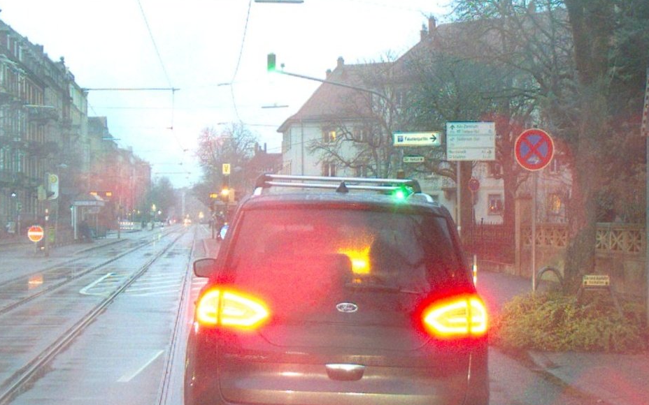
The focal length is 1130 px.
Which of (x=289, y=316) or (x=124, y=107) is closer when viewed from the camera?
(x=289, y=316)

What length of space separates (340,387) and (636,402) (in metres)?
5.20

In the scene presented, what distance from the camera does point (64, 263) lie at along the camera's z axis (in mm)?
46490

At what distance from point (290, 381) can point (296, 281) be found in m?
0.53

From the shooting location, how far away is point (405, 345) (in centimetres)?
611

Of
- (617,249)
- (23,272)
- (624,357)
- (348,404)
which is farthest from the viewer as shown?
(23,272)

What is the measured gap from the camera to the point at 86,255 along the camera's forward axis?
153 feet

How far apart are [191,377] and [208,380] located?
0.10 m

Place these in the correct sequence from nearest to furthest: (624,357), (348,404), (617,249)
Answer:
(348,404) → (624,357) → (617,249)

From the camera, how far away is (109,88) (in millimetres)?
46619

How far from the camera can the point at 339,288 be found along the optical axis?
20.2 ft

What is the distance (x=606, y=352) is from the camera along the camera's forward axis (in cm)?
1372

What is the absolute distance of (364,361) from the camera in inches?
240

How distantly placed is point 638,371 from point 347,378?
7226mm

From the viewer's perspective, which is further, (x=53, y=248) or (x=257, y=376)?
(x=53, y=248)

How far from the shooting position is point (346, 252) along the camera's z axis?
20.3ft

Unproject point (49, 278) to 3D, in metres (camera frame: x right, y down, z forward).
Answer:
(-11.37, 3.01, 46.48)

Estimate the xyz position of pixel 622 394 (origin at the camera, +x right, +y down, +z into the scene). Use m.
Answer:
(2.90, 1.78, 10.99)

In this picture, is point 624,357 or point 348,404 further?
point 624,357

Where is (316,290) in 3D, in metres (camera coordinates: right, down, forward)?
(-0.05, 0.45, 6.09)

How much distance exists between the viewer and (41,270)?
46.3 meters

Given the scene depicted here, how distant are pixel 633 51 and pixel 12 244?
32406 millimetres

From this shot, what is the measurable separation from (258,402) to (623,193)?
21.9m
